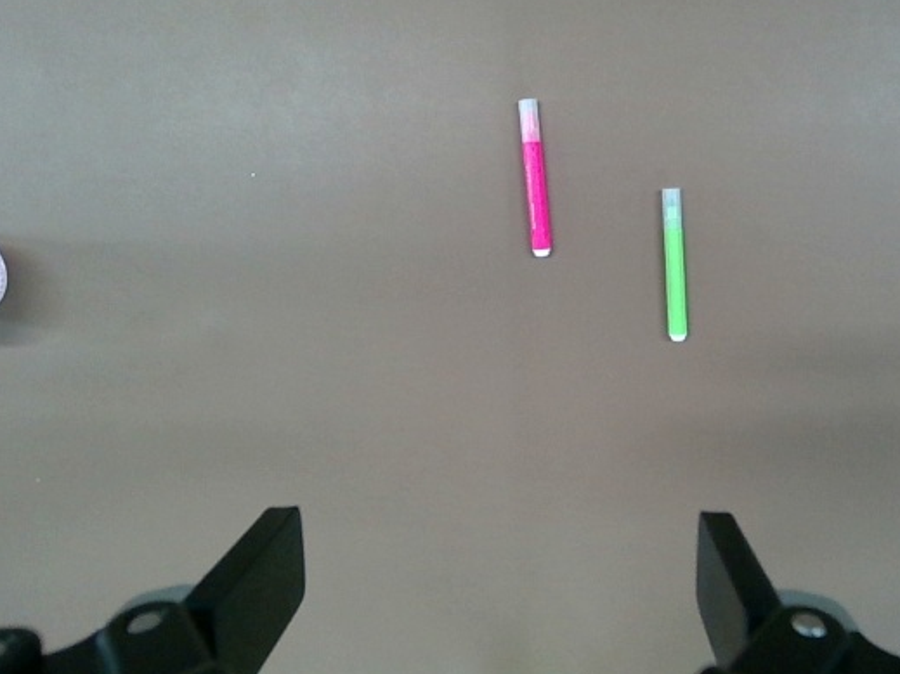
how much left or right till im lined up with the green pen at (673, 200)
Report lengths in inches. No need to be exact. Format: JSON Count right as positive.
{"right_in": 5}

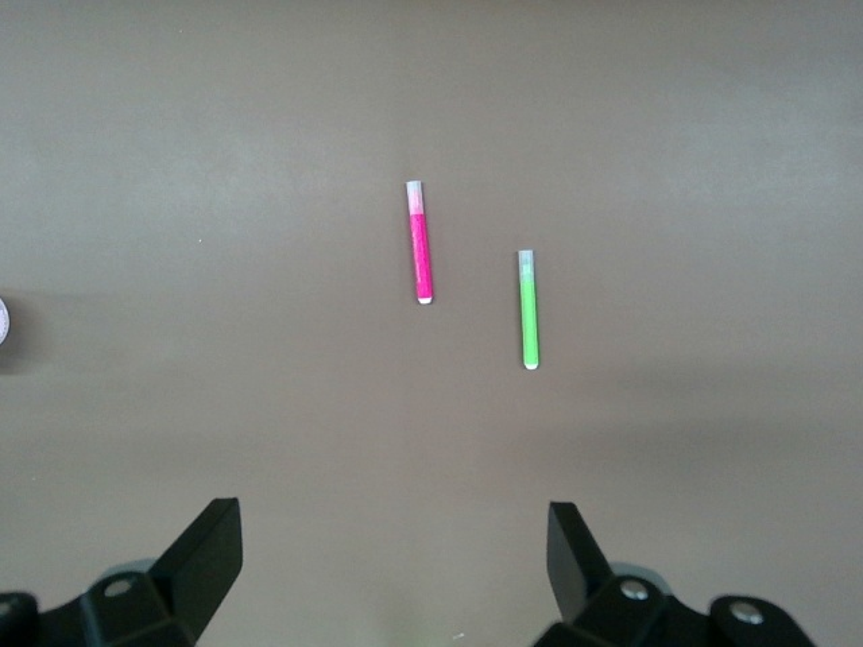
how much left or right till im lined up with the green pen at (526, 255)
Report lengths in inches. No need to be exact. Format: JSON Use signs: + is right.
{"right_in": 5}

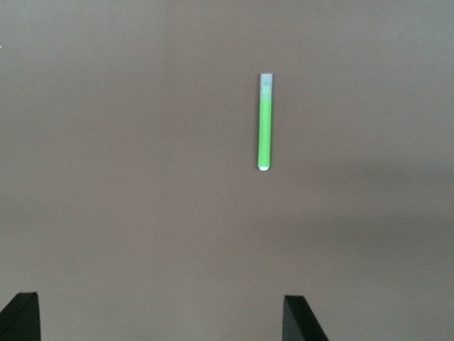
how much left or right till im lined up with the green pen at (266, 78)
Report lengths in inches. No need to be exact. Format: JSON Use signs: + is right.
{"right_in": 4}

